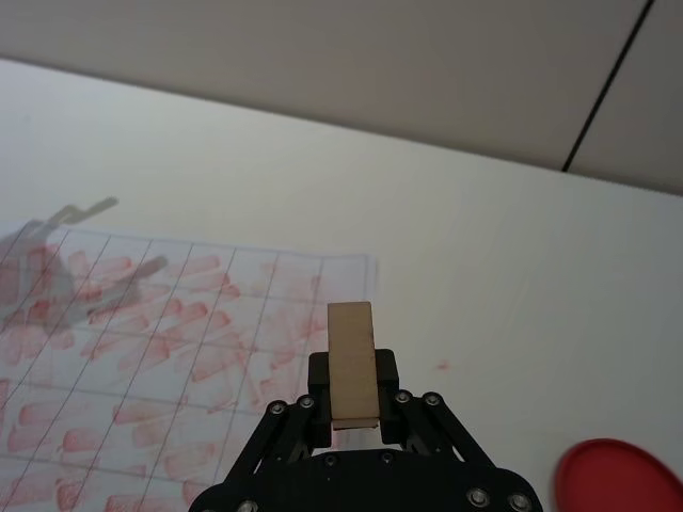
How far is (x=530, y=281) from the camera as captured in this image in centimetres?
29.3

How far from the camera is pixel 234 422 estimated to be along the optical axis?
0.232 metres

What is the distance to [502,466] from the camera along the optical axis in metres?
0.224

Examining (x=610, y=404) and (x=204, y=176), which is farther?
(x=204, y=176)

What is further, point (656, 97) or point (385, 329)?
point (656, 97)

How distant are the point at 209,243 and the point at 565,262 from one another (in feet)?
0.845

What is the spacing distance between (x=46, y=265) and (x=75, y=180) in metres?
0.081

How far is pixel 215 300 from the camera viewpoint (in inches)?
10.91

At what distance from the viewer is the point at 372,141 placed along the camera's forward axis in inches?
14.71

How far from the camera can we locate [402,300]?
0.925 feet

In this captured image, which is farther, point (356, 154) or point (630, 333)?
point (356, 154)

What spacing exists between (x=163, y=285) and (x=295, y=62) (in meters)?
0.255

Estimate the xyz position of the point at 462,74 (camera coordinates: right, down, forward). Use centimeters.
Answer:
(10.4, -15.9, 36.4)

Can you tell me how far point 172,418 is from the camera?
0.233m

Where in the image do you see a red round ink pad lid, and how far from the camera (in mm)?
[623, 479], 212 mm

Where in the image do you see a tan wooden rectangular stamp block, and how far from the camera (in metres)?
(350, 364), 0.157 metres

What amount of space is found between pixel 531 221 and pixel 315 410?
0.251 metres

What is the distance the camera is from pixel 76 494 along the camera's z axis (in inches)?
8.27

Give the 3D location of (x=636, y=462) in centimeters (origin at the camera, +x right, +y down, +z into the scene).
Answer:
(15.4, 10.8, 21.8)
